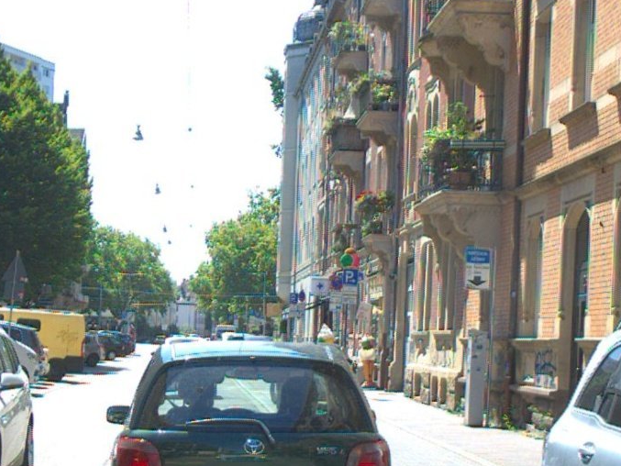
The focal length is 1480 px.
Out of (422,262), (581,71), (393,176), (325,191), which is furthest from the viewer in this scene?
(325,191)

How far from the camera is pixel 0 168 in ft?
199

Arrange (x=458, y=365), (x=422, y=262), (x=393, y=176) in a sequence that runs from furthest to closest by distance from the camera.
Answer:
(x=393, y=176), (x=422, y=262), (x=458, y=365)

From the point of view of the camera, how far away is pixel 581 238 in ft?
81.2

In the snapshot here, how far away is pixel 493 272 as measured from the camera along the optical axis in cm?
2810

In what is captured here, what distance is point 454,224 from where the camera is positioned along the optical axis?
1221 inches

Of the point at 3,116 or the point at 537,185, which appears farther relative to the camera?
the point at 3,116

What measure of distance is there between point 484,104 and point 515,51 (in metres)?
2.62

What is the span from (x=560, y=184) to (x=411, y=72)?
60.2ft

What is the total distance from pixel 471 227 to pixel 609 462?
71.7ft

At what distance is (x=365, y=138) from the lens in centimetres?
4807

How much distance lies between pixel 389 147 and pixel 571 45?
23.1 m

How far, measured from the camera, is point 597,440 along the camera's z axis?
7.42 meters

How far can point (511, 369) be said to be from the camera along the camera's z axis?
27.8m

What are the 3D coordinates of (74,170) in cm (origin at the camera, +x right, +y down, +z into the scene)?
(-1028, -265, 6446)

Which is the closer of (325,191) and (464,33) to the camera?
(464,33)

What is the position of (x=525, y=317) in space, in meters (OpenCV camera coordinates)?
(3.88, 1.49, 27.37)

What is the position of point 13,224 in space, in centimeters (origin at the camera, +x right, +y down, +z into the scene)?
(-1265, -38, 6241)

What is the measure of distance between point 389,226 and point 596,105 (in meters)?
24.6

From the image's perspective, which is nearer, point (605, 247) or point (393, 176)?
point (605, 247)

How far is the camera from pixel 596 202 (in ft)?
75.2

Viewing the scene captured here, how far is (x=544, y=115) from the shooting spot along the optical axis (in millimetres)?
27462

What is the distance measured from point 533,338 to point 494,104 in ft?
20.3
